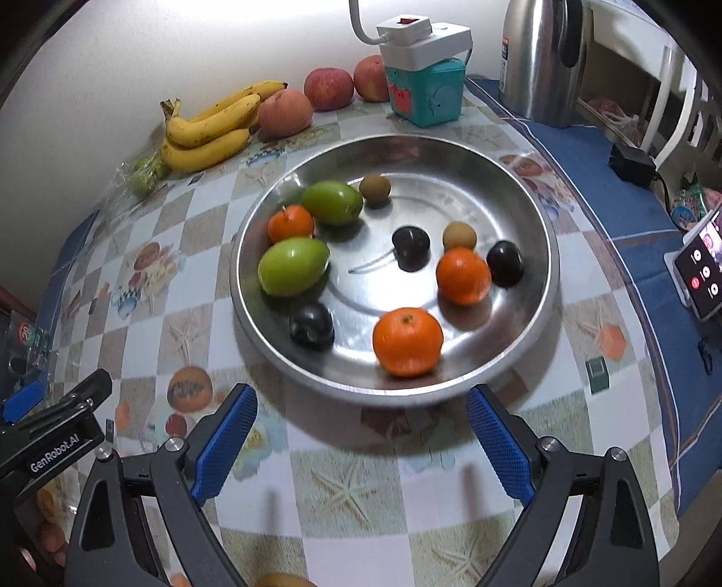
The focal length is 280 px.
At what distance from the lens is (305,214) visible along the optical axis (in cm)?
20.2

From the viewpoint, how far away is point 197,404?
18.0 centimetres

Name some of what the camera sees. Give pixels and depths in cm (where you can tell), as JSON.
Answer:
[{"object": "white power strip", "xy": [427, 59]}, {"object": "steel kettle", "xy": [541, 59]}, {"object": "steel bowl", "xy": [533, 216], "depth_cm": 16.6}, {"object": "phone", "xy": [699, 270]}]

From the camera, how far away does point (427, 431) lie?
0.150 m

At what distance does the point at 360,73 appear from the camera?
28.7 cm

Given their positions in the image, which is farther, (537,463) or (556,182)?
(556,182)

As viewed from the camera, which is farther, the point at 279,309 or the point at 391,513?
the point at 279,309

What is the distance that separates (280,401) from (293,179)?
18.6 cm

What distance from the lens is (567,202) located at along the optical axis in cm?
19.8

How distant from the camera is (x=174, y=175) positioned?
353 millimetres

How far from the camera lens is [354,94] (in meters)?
0.352

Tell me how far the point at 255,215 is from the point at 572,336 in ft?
0.857

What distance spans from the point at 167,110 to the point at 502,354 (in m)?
0.537

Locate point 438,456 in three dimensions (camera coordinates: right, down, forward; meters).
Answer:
(0.047, 0.086, 0.143)

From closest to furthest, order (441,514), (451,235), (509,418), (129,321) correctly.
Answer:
(509,418) < (441,514) < (451,235) < (129,321)

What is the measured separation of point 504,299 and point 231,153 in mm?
378

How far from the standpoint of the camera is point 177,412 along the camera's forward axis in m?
0.179

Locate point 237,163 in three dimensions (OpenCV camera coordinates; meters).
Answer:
(-0.161, -0.194, 0.303)
